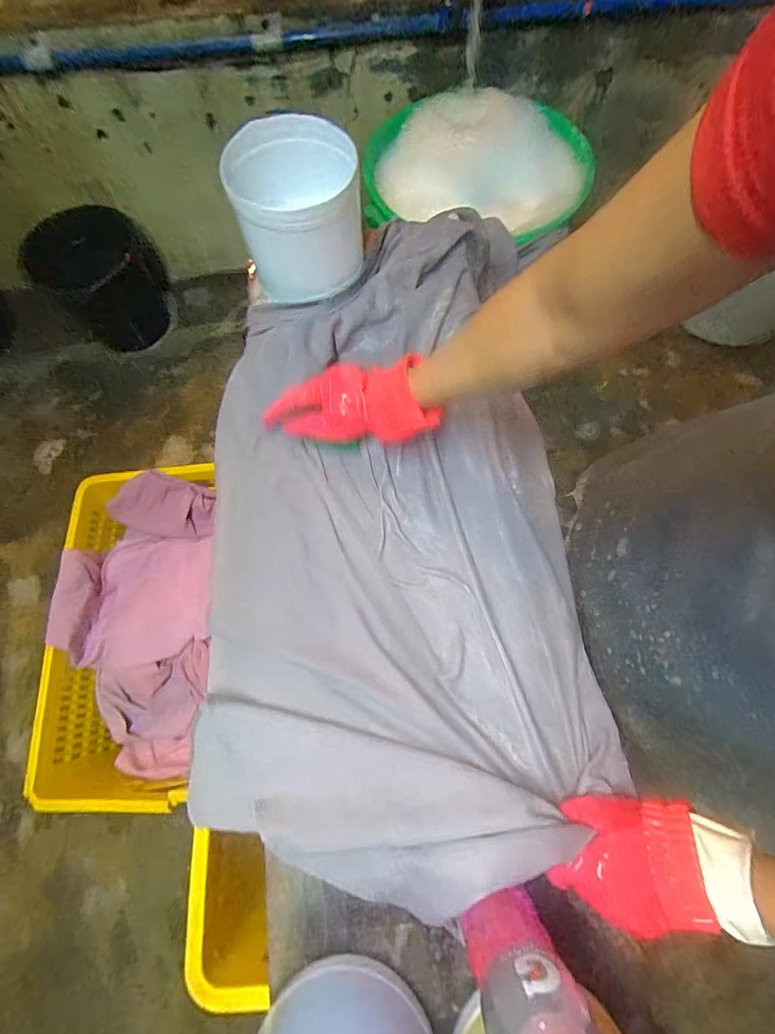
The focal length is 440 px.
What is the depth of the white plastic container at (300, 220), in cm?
55.2
